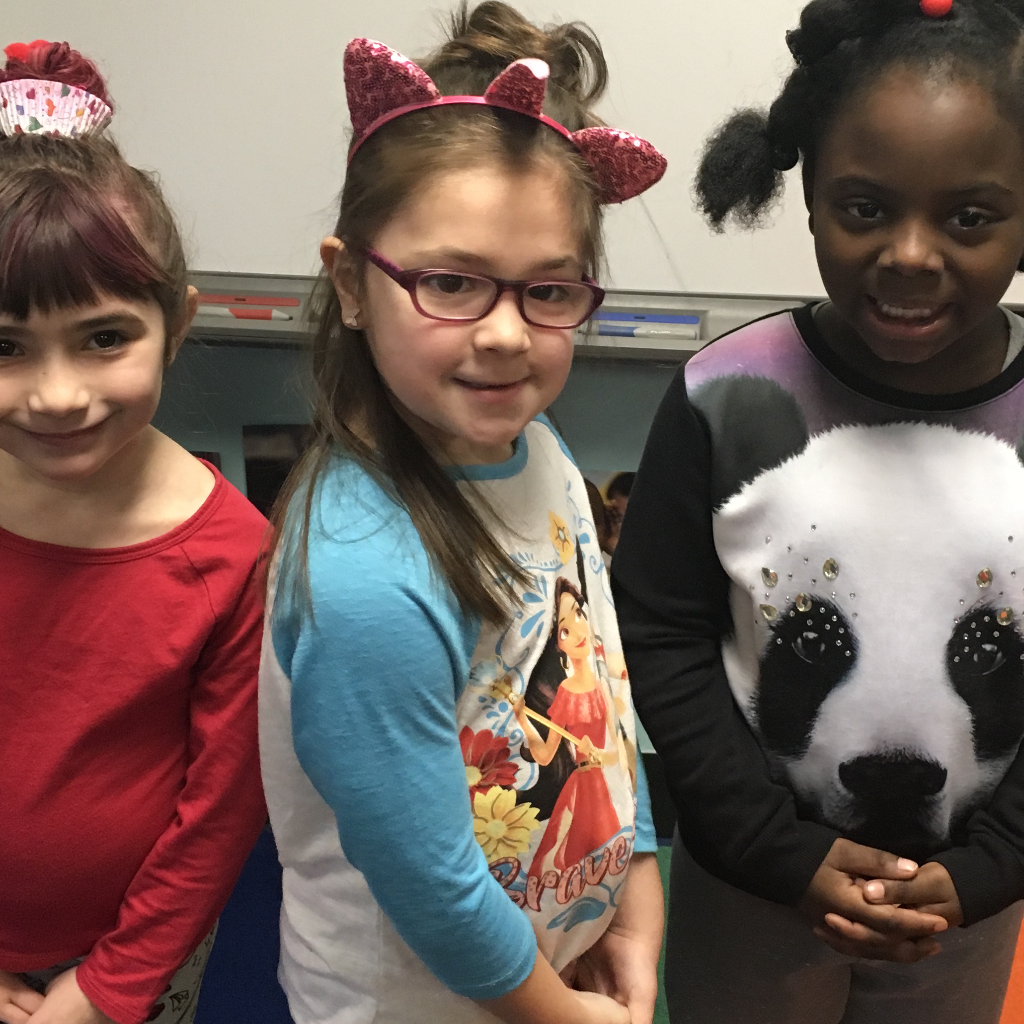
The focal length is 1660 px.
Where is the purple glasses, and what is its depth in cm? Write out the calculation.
Position in the image: (487, 292)
Edge pixels: (363, 256), (597, 308)
Size in the image = √((597 − 363)² + (308 − 256)²) = 240 px
True size ≈ 13.6 cm
Depth = focal length × true size ÷ size in the image = 1660 × 13.6 ÷ 240 = 94.1 cm
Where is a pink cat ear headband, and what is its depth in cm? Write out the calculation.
Position in the image: (510, 92)
Edge pixels: (341, 68), (666, 164)
Size in the image = √((666 − 341)² + (164 − 68)²) = 339 px
True size ≈ 19.5 cm
Depth = focal length × true size ÷ size in the image = 1660 × 19.5 ÷ 339 = 95.5 cm
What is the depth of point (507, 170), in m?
0.940
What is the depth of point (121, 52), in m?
1.638
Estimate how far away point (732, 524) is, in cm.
112.4
